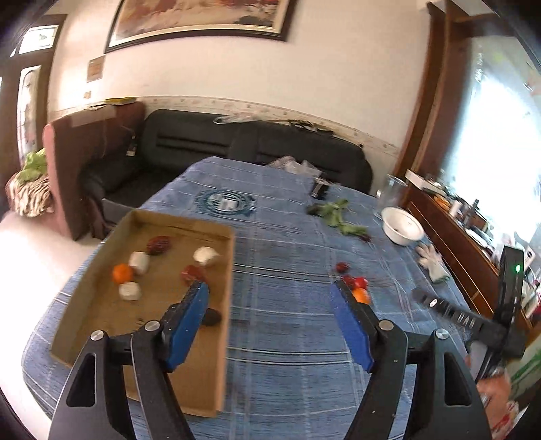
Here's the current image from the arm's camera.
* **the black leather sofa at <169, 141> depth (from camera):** 1364 millimetres.
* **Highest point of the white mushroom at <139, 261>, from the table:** 37 millimetres.
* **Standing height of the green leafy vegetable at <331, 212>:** 17 millimetres.
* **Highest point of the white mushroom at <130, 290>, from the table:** 29 millimetres.
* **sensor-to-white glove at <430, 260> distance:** 462 millimetres.
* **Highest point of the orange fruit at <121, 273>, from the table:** 38 millimetres.
